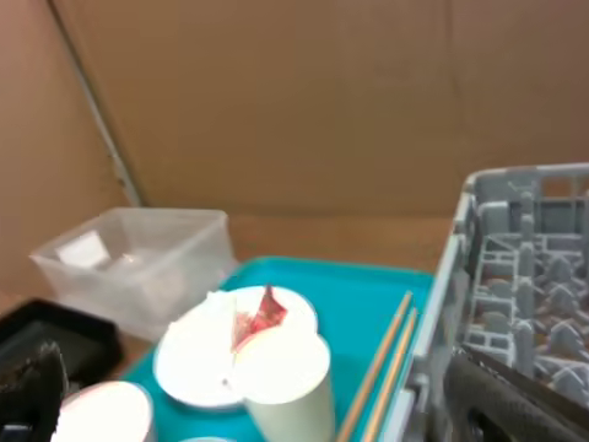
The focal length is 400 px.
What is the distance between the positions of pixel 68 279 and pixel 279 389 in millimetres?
441

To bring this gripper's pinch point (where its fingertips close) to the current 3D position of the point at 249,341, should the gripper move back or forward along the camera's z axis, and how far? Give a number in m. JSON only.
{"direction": "forward", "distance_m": 0.238}

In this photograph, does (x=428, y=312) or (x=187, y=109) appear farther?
(x=187, y=109)

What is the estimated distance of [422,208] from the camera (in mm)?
659

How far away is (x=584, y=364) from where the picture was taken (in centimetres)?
33.8

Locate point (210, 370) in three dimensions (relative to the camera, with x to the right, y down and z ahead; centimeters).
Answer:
(-9.3, 16.4, 42.9)

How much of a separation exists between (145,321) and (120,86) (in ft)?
2.05

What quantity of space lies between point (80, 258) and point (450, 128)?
0.65 metres

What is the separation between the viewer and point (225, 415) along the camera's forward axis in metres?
0.38

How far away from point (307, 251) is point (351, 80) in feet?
0.89

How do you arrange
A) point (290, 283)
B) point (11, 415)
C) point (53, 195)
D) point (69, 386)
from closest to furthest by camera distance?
point (11, 415), point (69, 386), point (290, 283), point (53, 195)

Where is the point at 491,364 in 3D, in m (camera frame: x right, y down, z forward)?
(0.039, 0.029, 0.085)

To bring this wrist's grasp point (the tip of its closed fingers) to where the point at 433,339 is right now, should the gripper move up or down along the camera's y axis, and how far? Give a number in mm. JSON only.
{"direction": "down", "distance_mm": 47}

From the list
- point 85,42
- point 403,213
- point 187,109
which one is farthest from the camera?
point 85,42

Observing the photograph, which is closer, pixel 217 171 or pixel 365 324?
pixel 365 324

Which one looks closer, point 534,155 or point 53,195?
point 534,155

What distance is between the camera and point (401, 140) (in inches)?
24.52

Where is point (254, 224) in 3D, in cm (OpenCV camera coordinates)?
(-8.2, 0.6, 79.9)

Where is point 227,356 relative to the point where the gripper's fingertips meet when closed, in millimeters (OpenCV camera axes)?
(-66, 118, 349)

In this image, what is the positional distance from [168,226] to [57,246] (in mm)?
200

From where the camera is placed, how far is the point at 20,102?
0.86m

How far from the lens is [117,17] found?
0.79 metres

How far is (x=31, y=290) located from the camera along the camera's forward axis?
76.4 centimetres

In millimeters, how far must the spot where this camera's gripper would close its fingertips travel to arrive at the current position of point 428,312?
237

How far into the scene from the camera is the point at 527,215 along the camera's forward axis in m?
0.50

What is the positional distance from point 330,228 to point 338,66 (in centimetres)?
26.3

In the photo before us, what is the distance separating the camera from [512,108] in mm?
536
